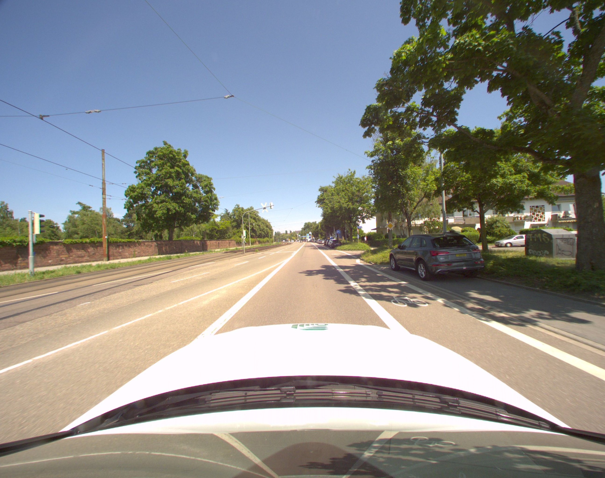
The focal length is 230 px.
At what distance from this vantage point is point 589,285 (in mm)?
5165

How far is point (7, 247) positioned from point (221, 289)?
63.1 ft

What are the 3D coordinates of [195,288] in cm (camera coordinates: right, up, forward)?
(-391, -176, 793)

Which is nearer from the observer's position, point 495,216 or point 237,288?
point 237,288

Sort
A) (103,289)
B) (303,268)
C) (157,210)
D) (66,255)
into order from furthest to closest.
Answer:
(157,210), (66,255), (303,268), (103,289)

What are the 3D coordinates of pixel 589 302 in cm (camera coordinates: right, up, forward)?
(596, -134, 477)

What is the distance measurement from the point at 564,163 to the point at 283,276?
9376 mm

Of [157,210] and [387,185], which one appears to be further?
[157,210]

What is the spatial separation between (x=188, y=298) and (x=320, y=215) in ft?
171

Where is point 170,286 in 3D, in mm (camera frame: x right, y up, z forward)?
(-5046, -1796, 8418)

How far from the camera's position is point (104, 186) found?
22009mm

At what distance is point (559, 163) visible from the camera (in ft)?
18.2

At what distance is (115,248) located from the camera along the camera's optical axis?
23.8 metres

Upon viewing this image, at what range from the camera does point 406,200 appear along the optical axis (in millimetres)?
16838

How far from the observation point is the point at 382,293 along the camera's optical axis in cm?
622

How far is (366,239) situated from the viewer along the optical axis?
141ft

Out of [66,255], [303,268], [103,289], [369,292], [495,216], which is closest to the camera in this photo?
[369,292]

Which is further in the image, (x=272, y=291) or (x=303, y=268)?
(x=303, y=268)

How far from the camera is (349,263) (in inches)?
580

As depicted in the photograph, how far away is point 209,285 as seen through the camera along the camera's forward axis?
8278 millimetres

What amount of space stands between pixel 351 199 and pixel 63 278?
30.0m

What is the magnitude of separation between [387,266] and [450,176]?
18.1ft

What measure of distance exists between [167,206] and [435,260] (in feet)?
102
